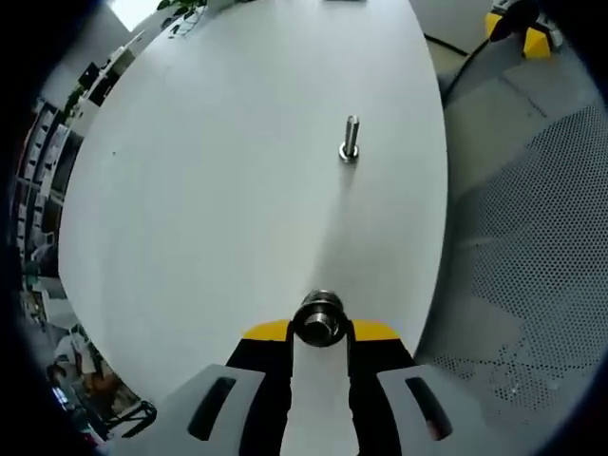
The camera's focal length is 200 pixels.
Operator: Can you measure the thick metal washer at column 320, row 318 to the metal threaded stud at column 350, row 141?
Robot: 14 cm
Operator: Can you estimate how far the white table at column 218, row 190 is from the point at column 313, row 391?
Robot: 25 cm
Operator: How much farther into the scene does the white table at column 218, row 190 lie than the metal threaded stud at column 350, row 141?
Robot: 5 cm
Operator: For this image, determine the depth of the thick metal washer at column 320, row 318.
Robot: 11 cm
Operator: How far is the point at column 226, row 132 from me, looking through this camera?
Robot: 21 cm
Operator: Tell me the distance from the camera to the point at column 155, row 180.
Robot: 21 cm
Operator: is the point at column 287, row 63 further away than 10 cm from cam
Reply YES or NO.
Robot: YES
